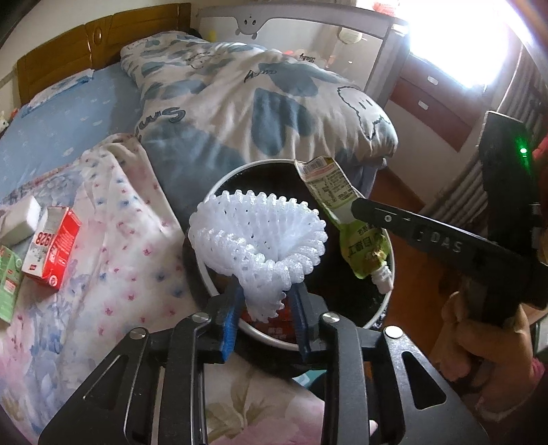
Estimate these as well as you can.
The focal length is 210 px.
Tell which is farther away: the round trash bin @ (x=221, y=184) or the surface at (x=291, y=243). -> The round trash bin @ (x=221, y=184).
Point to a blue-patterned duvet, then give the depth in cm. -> (x=260, y=96), 33 centimetres
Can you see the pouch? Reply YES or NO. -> YES.
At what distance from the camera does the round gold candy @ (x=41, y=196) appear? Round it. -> Round gold candy not found.
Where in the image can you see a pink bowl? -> Not visible.
